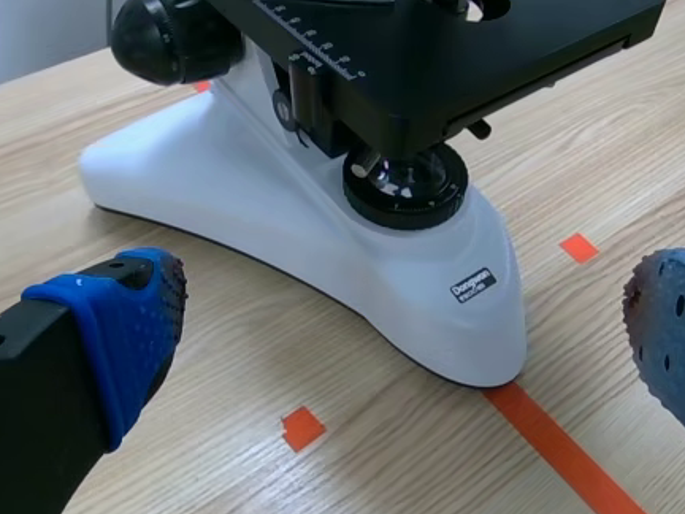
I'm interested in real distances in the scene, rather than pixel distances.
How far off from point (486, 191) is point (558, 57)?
0.717 ft

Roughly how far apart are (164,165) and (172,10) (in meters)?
0.098

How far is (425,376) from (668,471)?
0.429 feet

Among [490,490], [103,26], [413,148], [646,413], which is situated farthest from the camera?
[103,26]

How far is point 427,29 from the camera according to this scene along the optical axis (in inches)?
8.68

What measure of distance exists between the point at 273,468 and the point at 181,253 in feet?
0.504

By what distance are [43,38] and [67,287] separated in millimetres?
1466

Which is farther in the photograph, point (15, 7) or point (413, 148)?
point (15, 7)

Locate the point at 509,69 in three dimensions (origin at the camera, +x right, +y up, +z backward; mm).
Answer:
(56, 62, -208)

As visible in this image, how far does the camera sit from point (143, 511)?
292 millimetres

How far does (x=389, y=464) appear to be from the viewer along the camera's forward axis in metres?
0.307

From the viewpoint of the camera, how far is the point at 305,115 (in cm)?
22.2

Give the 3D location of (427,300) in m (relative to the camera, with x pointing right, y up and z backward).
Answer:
(0.042, -0.022, -0.306)

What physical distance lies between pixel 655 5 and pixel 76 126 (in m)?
0.400

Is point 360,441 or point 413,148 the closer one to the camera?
point 413,148

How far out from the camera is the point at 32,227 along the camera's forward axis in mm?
410

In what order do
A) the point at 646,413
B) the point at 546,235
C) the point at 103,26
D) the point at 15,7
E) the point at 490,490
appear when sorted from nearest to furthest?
the point at 490,490 < the point at 646,413 < the point at 546,235 < the point at 15,7 < the point at 103,26

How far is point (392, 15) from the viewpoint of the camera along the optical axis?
0.226 meters

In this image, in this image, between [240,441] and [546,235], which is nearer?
[240,441]

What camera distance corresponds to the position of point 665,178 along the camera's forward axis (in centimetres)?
44.4

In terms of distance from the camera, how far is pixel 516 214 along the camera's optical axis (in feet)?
1.373

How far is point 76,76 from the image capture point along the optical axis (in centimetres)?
51.7

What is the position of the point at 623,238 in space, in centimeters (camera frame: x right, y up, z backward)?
(18.5, 1.2, -40.6)
